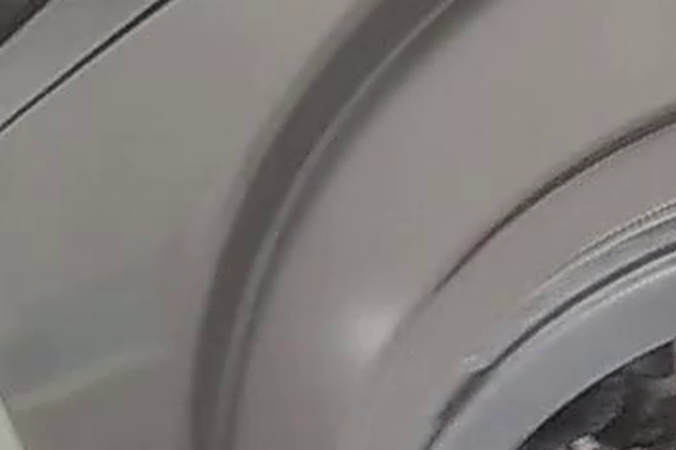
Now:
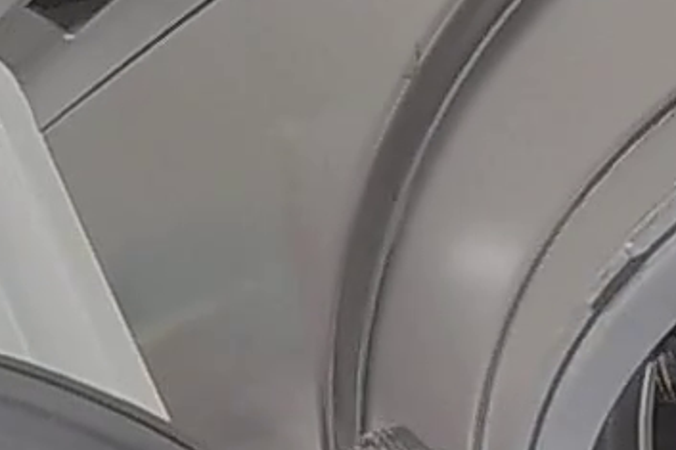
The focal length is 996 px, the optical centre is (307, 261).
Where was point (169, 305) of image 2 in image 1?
[28, 390]
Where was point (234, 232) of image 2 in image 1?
[92, 319]
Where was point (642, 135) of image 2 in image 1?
[487, 241]
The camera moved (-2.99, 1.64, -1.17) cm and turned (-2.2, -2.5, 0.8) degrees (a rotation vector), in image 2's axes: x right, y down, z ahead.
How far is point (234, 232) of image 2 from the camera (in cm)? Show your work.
In image 1: (92, 319)
Lens distortion: small
Without the rotation = (92, 319) rotated by (2.2, 2.5, -0.8) degrees = (138, 283)
Disparity in x = 138 − 234 = -96 px
Pixels from centre = 138 − 307 = -169 px
Depth = (focal length × move right − pixels from centre × move ahead) ÷ disparity = (996 × (-2.99) − (-169) × (-1.17)) ÷ (-96) = (-2978.04 − 197.73) ÷ (-96) = -3175.77 ÷ (-96) = 33.1 cm
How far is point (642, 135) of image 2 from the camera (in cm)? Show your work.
In image 1: (487, 241)
Lens distortion: too large to triangulate
Estimated depth ≈ 22.9 cm
